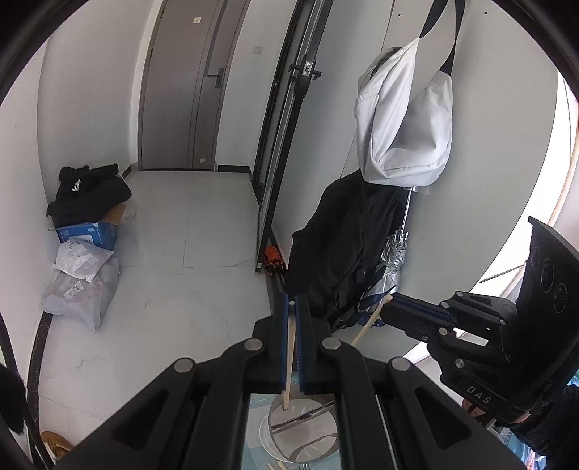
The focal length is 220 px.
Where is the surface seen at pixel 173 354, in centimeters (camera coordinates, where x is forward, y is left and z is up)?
(70.6, 44.6, -41.5)

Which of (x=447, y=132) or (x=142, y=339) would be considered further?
(x=142, y=339)

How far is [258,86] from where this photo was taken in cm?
172.2

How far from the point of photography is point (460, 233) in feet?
1.037

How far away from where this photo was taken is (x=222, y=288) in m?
1.033

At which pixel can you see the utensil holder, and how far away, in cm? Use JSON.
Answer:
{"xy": [308, 434], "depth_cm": 22.2}

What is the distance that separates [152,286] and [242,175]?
5.247ft

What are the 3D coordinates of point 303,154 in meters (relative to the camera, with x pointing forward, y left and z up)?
(0.938, -0.063, 0.412)

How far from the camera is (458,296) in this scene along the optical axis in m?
0.141

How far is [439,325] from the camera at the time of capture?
4.56 inches

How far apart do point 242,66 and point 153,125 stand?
3.388 ft

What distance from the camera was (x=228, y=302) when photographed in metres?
0.977

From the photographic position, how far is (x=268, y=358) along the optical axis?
7.0 centimetres

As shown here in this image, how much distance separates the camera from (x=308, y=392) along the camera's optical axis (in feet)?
0.199

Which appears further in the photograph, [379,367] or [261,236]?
[261,236]

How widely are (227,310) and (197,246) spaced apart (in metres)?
0.477

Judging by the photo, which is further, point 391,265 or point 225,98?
point 225,98

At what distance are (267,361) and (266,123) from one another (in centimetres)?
210.4
